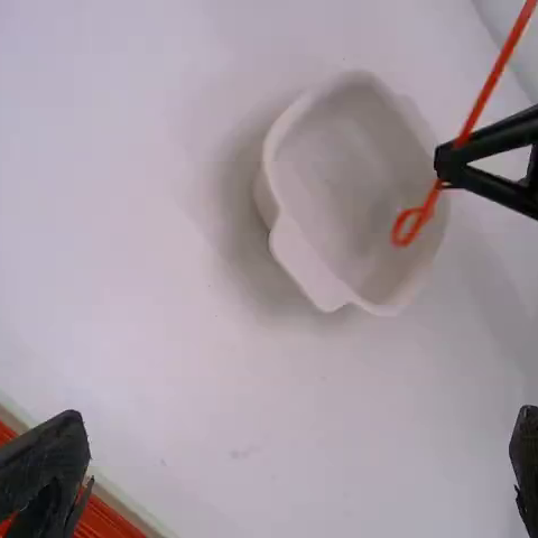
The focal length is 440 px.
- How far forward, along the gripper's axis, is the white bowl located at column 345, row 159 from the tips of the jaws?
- 11.5 inches ahead.
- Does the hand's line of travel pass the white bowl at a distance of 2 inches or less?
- yes
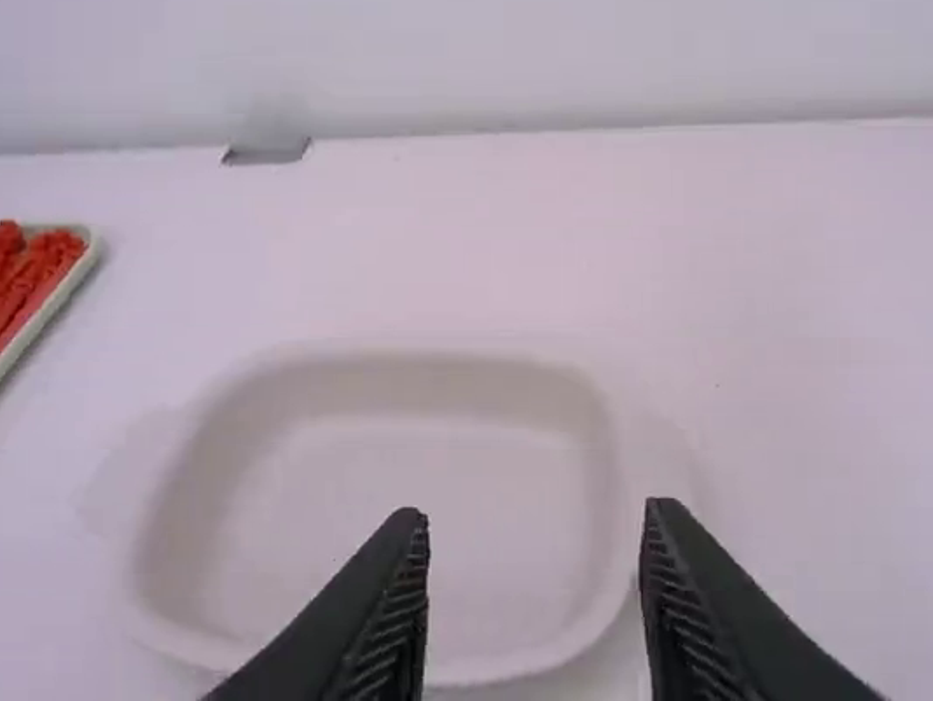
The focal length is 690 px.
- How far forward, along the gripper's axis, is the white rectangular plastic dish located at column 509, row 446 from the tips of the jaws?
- 7.3 inches ahead.
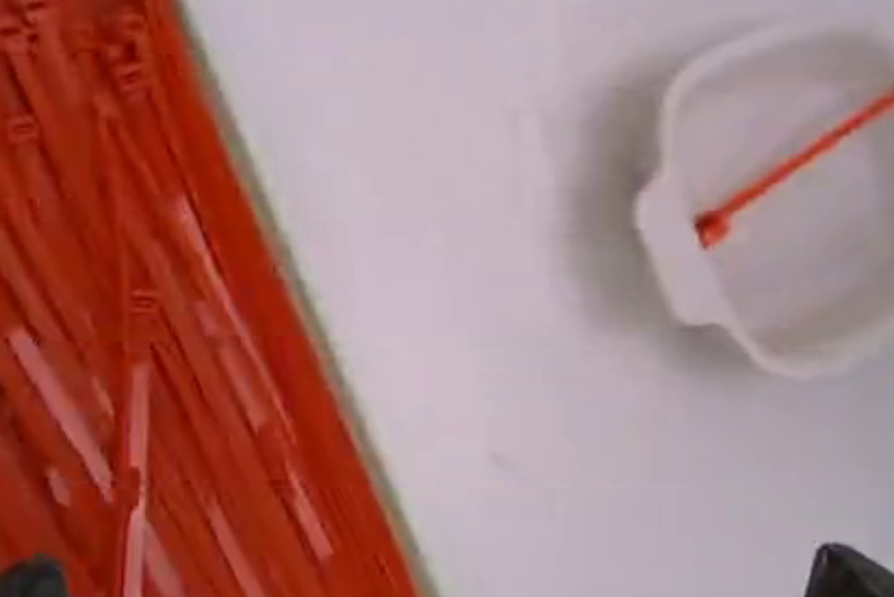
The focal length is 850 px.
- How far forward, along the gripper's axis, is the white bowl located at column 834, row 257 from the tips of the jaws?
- 12.5 inches ahead.
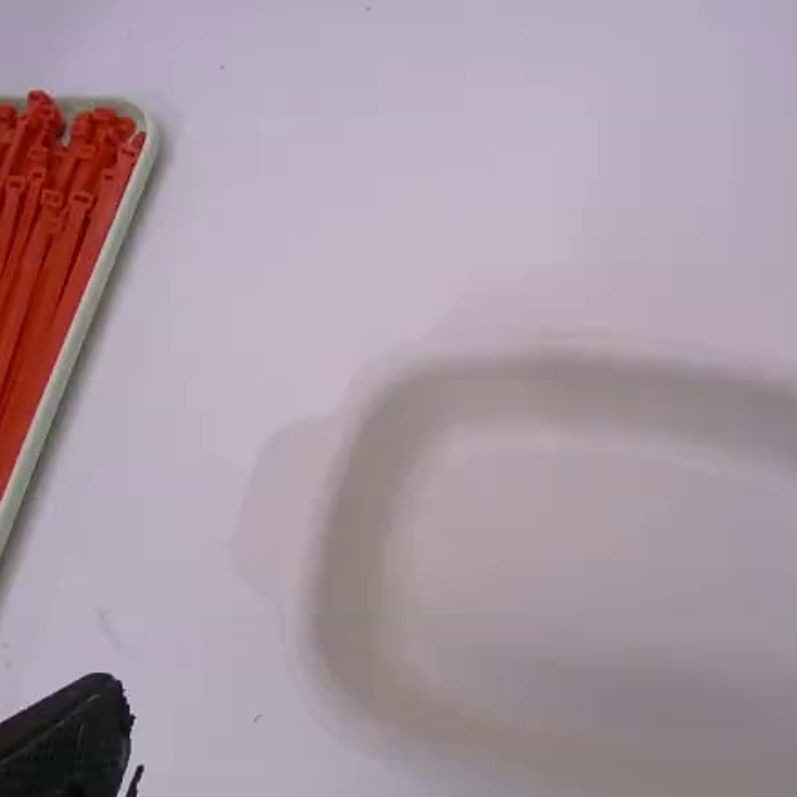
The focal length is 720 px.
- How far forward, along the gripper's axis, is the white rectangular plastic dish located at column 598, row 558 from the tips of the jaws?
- 5.6 inches ahead.
